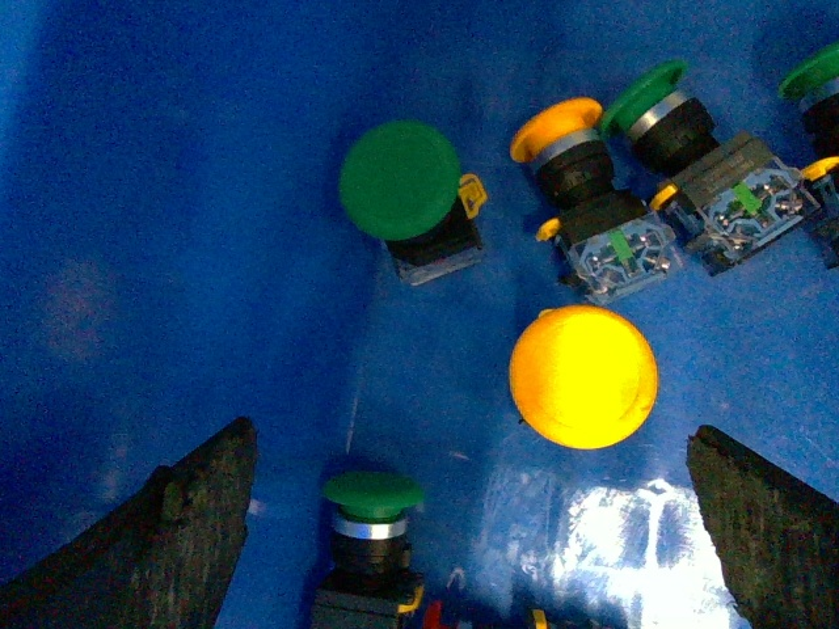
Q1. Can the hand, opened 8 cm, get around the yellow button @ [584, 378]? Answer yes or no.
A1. yes

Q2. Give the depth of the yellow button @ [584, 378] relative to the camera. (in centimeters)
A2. Looks like 14 cm.

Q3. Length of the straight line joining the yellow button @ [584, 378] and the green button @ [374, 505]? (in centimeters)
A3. Around 9 cm, point to point.

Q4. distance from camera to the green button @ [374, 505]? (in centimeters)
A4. 18 cm from the camera.

